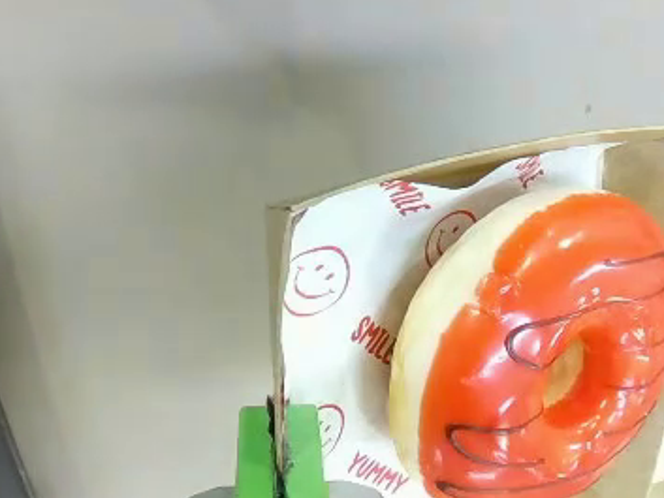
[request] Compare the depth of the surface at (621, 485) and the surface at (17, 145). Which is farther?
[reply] The more distant is the surface at (17, 145).
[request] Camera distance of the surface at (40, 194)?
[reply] Maybe 0.31 m.
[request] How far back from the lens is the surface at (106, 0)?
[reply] Estimated at 0.29 m.
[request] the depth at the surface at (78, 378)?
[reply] The surface at (78, 378) sits about 0.34 m away.
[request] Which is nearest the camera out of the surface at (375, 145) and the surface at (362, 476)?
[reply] The surface at (362, 476) sits closer.
